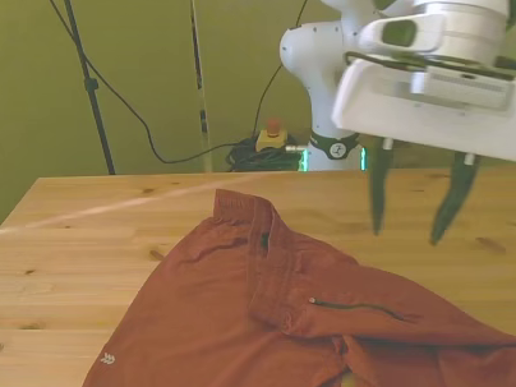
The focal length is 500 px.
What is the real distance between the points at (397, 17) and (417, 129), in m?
0.146
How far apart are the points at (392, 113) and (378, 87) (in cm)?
2.8
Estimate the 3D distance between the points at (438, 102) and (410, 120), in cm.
3.1
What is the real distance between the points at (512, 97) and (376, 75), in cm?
13.1
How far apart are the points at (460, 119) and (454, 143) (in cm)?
2.4
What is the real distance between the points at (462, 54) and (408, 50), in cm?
4.7
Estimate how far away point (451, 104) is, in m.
0.480
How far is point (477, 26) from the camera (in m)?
0.439
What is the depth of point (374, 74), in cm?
47.4
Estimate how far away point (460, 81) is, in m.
0.462
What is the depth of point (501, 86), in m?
0.472
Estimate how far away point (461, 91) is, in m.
0.475
